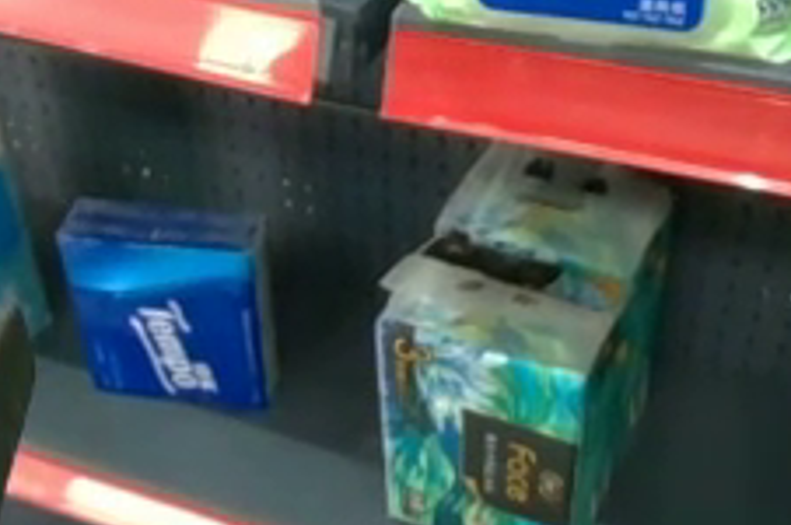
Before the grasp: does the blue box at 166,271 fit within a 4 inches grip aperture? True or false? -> false
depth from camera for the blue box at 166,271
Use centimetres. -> 80.2 centimetres
